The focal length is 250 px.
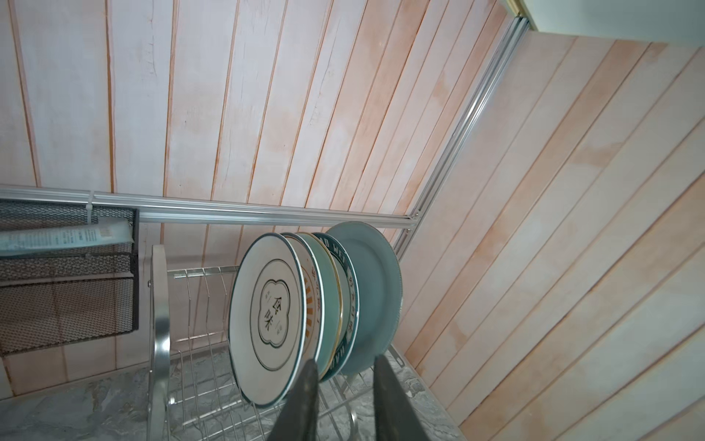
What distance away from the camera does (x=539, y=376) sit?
2.033ft

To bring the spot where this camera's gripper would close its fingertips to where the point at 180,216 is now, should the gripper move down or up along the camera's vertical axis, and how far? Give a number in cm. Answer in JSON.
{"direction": "up", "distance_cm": 6.8}

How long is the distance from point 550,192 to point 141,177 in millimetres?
861

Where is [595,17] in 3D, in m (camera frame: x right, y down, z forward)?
(0.525, -0.412, 0.520)

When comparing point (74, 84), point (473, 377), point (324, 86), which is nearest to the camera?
point (74, 84)

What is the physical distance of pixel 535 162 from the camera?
63.0 centimetres

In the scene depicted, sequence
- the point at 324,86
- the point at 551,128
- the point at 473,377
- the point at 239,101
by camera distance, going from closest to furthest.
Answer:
the point at 239,101 < the point at 324,86 < the point at 551,128 < the point at 473,377

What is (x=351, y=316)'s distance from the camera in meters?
0.307

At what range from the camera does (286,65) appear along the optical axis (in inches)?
17.16

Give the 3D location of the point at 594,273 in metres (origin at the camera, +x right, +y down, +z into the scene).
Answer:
(0.556, 0.096, 0.550)

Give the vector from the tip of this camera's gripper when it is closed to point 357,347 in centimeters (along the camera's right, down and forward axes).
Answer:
(1.8, 11.0, 25.8)

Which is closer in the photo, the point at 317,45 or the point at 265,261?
the point at 265,261

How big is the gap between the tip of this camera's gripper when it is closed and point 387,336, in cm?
25.5

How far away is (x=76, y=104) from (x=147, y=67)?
9.7 centimetres

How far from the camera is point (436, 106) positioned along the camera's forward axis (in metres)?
0.668

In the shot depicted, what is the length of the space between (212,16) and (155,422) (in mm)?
474

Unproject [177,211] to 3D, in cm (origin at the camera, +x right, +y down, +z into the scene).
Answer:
(-28.4, -2.5, 41.9)

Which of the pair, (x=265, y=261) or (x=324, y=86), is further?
(x=324, y=86)

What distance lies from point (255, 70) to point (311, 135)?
5.92 inches

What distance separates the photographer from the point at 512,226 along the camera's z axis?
66.7 cm

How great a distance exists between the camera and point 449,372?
0.793 m

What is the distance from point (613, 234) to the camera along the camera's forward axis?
0.530 metres

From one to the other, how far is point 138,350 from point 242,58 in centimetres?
60.7

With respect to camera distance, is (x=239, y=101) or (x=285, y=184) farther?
(x=285, y=184)

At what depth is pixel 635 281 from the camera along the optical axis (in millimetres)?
506

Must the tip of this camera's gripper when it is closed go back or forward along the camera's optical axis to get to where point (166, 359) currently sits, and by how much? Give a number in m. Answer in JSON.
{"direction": "forward", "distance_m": 0.132}

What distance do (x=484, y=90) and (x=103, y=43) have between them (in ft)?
2.645
